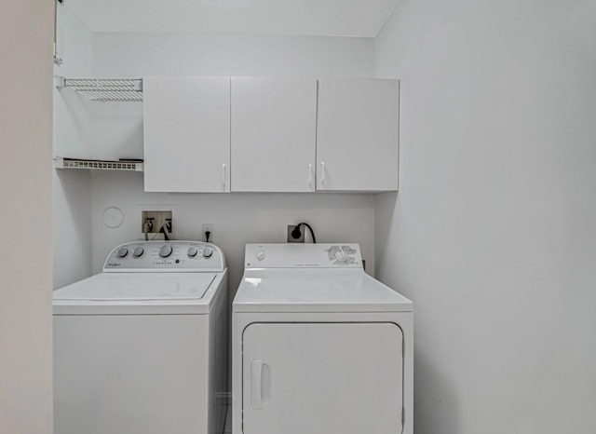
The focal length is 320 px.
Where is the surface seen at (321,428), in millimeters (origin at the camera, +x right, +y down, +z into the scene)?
(95, 851, 1299)

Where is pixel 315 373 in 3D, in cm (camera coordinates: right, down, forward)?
(7, 63, 130)

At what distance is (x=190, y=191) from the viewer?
1904mm

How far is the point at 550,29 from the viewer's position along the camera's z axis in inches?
34.4

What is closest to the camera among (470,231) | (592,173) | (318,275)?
(592,173)

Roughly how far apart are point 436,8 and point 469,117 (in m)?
0.60

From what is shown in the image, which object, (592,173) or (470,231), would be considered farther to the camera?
(470,231)

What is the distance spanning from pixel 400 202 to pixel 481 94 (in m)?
0.81

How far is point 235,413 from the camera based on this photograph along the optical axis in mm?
1295

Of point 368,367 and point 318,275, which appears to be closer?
point 368,367

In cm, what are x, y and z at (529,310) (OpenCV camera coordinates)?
(68, 27, 95)

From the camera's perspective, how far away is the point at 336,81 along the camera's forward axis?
75.0 inches

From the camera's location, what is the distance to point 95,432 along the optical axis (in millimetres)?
1315

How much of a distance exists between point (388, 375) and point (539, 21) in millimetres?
1296

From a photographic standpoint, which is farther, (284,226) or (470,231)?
(284,226)

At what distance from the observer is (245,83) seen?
189cm

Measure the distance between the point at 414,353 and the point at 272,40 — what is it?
86.3 inches

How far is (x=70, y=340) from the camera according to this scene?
1312 mm

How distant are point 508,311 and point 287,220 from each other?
59.5 inches

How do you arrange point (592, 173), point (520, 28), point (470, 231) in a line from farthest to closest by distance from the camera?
point (470, 231) > point (520, 28) > point (592, 173)

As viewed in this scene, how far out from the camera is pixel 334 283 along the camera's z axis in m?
1.77

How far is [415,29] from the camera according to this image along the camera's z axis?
5.40 ft

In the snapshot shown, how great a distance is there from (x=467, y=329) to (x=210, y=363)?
3.48 feet
